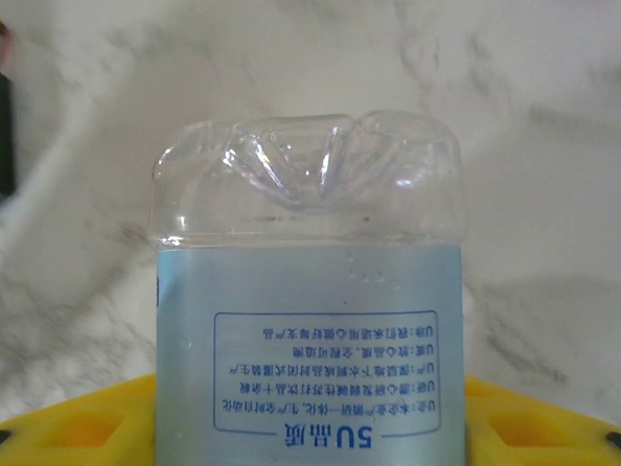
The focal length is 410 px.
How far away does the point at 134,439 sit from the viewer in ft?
0.205

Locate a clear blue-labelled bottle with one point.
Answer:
[306, 293]

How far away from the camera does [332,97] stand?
0.233m

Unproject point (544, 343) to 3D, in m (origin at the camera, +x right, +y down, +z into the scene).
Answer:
(0.091, 0.043, 0.159)

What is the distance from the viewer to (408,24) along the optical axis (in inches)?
8.92

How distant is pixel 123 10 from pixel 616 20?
0.349 metres

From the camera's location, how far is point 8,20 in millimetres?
427

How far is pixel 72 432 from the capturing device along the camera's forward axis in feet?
0.228

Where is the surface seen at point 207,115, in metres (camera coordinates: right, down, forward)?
(-0.068, -0.077, 0.268)

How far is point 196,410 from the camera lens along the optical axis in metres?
0.062

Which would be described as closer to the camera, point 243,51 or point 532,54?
point 532,54

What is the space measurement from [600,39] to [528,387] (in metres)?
0.155

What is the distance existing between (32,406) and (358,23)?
1.019 feet

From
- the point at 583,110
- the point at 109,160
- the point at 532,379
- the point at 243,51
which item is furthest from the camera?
the point at 109,160

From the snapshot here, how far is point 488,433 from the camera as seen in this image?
65 millimetres

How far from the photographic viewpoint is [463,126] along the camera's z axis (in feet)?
0.647

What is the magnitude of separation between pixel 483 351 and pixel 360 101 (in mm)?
140

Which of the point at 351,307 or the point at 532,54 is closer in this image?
the point at 351,307
